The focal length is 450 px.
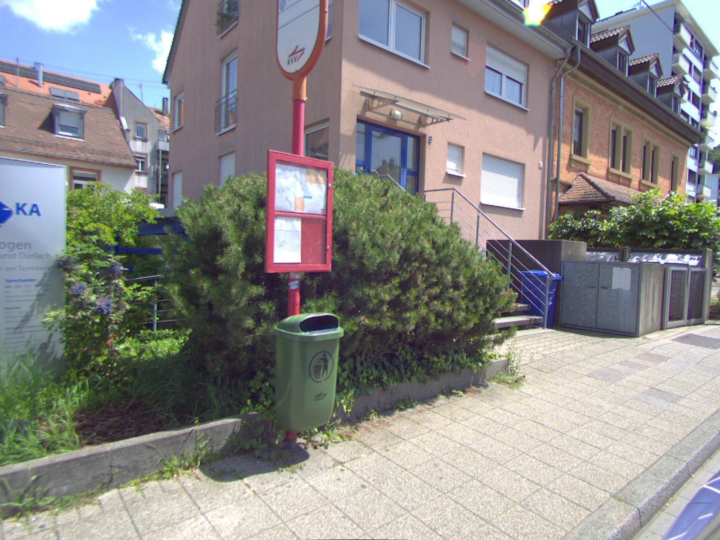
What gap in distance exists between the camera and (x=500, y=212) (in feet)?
40.1

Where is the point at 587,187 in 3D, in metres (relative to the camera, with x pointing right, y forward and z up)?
(7.20, 14.13, 2.51)

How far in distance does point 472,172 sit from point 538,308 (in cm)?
426

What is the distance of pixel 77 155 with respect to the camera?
67.0 feet

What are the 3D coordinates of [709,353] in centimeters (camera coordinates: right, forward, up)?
(518, 666, -118)

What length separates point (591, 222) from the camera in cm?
1309

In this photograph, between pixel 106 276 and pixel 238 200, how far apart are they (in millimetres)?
1589

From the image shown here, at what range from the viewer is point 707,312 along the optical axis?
10015 millimetres

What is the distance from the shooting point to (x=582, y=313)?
8.43m

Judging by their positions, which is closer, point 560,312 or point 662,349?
point 662,349

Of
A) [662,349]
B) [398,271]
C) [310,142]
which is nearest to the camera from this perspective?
[310,142]

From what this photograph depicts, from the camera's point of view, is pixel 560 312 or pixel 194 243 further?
pixel 560 312

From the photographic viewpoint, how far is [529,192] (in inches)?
517

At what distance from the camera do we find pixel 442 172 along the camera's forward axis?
10605 mm

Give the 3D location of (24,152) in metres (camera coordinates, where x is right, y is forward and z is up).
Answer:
(-14.53, 19.23, 4.90)

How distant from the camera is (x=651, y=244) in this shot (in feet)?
38.1

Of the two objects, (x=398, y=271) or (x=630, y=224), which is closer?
(x=398, y=271)

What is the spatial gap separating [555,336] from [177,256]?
5.95 m

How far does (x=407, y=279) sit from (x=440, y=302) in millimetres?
394

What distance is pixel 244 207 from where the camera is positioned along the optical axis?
3.20 m

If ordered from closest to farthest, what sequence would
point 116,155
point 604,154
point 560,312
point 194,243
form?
point 194,243
point 560,312
point 604,154
point 116,155

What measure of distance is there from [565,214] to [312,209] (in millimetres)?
12080

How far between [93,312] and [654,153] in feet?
75.5
